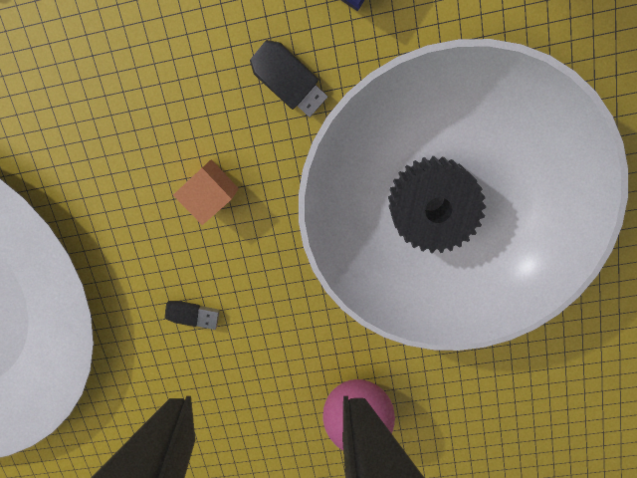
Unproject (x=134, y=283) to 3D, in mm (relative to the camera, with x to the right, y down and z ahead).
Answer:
(-111, 27, 325)

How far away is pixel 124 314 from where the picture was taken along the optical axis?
0.332 meters

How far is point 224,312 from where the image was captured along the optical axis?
32.9cm

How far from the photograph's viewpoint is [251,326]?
332 mm

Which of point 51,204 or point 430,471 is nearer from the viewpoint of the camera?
point 51,204

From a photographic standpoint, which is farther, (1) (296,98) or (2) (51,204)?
(2) (51,204)

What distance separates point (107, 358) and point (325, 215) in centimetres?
17.6

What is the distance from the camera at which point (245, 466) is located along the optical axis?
369 millimetres

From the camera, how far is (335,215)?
0.946ft

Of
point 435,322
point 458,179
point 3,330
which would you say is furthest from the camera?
point 3,330

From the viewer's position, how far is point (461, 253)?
307 mm

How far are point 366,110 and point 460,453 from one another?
234mm

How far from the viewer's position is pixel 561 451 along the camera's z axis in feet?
1.167

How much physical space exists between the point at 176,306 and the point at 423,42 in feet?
0.657

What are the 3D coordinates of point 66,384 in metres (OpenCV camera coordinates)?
(-0.157, 0.091, 0.332)

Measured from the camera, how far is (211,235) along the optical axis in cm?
31.3

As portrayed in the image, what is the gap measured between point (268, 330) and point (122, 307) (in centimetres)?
9.1
